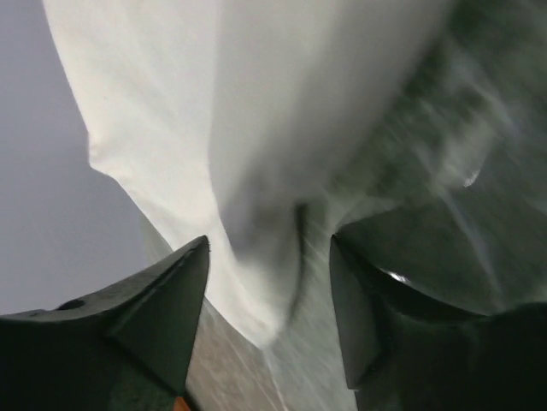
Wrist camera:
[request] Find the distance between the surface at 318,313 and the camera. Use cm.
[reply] By my estimate, the surface at 318,313 is 18.5 cm from the camera.
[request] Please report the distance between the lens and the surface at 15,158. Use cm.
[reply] By my estimate, the surface at 15,158 is 26.6 cm from the camera.
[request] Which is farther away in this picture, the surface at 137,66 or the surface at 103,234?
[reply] As for the surface at 137,66 and the surface at 103,234, the farther away is the surface at 103,234.
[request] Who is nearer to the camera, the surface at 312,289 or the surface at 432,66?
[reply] Between the surface at 312,289 and the surface at 432,66, the one closer to the camera is the surface at 432,66.
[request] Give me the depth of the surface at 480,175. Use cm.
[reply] By my estimate, the surface at 480,175 is 9.1 cm from the camera.
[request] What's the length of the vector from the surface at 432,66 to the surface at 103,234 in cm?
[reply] The surface at 103,234 lies at a distance from the surface at 432,66 of about 39.5 cm.
